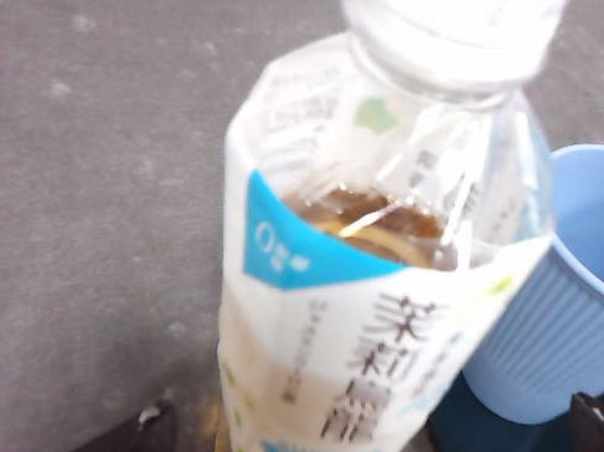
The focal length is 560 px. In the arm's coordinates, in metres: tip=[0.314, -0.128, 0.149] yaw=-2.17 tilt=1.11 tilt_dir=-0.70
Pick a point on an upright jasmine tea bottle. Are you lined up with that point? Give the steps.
Upright jasmine tea bottle: pixel (366, 353)
Going straight down, the gripper lands at: (380, 413)
Error right in the image ≈ -0.007 m
Error up in the image ≈ -0.001 m
Image right, in the arm's axes = (cos(yaw), sin(yaw)) = (cos(-2.17), sin(-2.17)) = (-0.564, -0.826)
Image up, in the arm's axes = (-sin(yaw), cos(yaw)) = (0.826, -0.564)
Move = error right × image right + error up × image up = -0.007 × (-0.564, -0.826) + (-0.001) × (0.826, -0.564) = (0.003, 0.006) m
New position = tip + move = (0.314, -0.128) + (0.003, 0.006) = (0.317, -0.122) m
Distance to move = √(0.003² + 0.006²) = 0.007 m
Lined up (within 0.02 m)? 0.007 < 0.02, so yes
